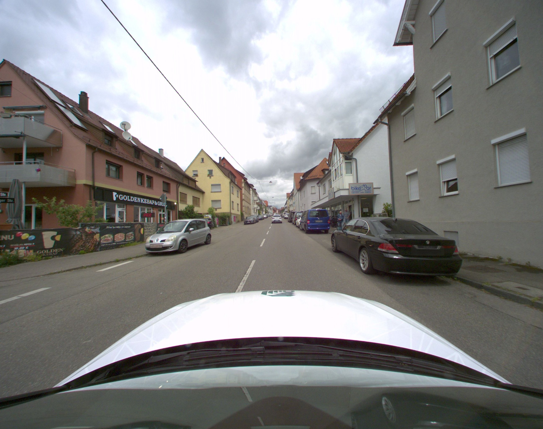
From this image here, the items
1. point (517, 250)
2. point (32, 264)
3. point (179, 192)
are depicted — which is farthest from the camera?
point (179, 192)

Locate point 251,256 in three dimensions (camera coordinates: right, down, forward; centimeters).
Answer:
(-87, 154, 739)

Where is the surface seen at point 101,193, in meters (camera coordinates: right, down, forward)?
(-13.23, -1.49, 15.50)

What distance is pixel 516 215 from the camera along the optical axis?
5.44 metres

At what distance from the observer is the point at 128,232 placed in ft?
38.4

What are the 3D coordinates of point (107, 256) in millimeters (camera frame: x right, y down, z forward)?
(-7299, 1860, 8847)

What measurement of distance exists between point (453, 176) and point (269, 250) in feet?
24.2

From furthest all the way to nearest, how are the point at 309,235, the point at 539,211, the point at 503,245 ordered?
1. the point at 309,235
2. the point at 503,245
3. the point at 539,211

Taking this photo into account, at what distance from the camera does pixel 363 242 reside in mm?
5498

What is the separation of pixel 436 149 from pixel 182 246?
37.5ft

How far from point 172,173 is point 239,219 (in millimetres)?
18723

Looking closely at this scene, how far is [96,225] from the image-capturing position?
33.1 feet

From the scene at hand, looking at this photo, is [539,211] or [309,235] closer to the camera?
[539,211]

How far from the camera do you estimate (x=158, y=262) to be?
734cm

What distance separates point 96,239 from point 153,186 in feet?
43.6

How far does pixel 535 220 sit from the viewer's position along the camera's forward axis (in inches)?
197

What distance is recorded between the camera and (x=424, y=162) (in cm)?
868

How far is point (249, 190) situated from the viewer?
63.1m

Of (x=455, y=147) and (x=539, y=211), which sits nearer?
(x=539, y=211)

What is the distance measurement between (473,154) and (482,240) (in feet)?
8.96

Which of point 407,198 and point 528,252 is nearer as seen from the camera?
point 528,252

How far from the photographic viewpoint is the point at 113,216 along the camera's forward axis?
16832 millimetres

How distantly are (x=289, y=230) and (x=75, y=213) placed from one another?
569 inches
